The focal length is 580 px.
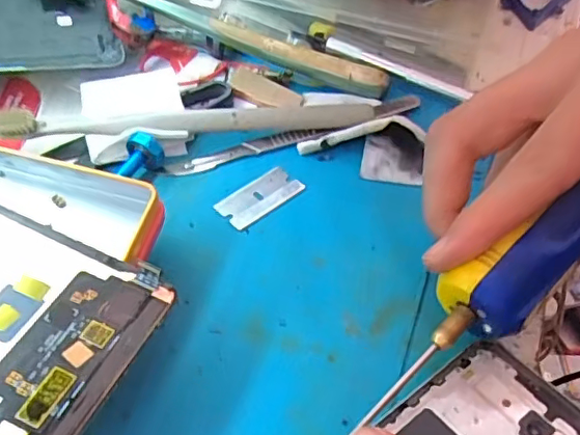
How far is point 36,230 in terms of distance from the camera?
208 millimetres

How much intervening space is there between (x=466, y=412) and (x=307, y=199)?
11.7 cm

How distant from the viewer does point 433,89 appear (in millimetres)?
308

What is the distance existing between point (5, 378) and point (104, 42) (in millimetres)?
184

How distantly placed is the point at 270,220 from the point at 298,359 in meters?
0.069

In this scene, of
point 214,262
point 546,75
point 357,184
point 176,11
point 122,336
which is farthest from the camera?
point 176,11

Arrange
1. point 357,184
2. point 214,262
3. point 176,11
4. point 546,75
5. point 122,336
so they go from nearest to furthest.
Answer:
point 122,336 → point 546,75 → point 214,262 → point 357,184 → point 176,11

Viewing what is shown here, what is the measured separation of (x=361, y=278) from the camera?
23.7cm

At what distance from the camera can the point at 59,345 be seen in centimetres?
18.1

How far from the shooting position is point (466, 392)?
19.5 centimetres

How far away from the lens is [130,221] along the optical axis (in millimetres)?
250

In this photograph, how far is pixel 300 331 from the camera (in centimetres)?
22.0

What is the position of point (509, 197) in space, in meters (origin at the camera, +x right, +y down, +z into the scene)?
(0.073, -0.006, 0.189)

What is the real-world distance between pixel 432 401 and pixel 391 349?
28 mm

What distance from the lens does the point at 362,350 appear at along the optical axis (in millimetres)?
216

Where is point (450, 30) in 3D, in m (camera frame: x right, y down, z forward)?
(0.090, -0.101, 0.326)

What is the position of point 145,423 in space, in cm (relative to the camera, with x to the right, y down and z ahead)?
(-4.9, 7.1, 19.6)

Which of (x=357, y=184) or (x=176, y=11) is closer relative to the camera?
(x=357, y=184)

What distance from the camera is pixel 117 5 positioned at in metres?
0.307

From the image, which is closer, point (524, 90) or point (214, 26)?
point (524, 90)

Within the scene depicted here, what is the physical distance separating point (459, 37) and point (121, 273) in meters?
0.232

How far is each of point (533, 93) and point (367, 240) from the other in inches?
3.41

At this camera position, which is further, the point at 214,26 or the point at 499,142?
the point at 214,26
